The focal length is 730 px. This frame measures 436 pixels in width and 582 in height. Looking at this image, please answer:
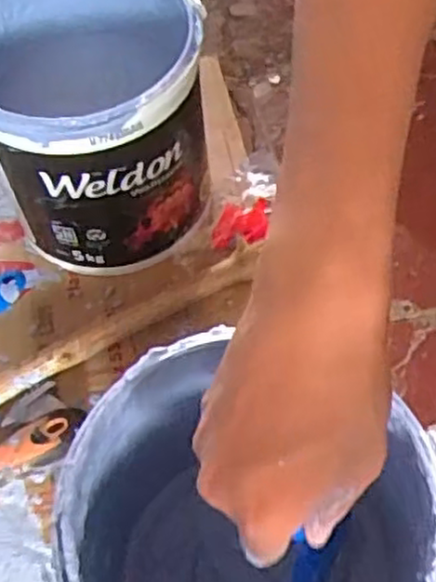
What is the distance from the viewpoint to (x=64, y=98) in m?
0.587

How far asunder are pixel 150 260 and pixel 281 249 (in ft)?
1.186

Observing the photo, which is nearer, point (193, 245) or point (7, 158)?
point (7, 158)

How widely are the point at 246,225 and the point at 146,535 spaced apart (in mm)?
262

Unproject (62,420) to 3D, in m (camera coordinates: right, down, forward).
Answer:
(-0.113, 0.094, 0.541)

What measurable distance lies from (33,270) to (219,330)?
29.4 cm

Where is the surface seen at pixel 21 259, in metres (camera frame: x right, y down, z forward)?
(-0.173, -0.028, 0.648)

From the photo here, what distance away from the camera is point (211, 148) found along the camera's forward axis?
2.403 ft

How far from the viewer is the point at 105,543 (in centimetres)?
51.2

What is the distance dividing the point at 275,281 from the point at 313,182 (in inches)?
1.57

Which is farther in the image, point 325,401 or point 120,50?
point 120,50

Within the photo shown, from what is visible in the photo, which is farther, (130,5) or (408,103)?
(130,5)

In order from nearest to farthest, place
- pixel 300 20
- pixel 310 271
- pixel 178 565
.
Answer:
pixel 310 271
pixel 300 20
pixel 178 565

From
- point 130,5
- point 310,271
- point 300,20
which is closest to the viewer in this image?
point 310,271

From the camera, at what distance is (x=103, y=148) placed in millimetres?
491

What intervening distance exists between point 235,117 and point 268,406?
514 mm

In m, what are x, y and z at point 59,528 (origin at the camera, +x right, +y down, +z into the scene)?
(-0.072, 0.108, 0.338)

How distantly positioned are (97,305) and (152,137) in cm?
17.9

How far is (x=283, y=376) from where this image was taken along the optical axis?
0.891 feet

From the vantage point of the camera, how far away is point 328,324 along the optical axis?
0.261m

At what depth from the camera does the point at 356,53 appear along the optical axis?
0.933 feet

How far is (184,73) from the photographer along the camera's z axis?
49.8 centimetres

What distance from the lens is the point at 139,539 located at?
51.9cm
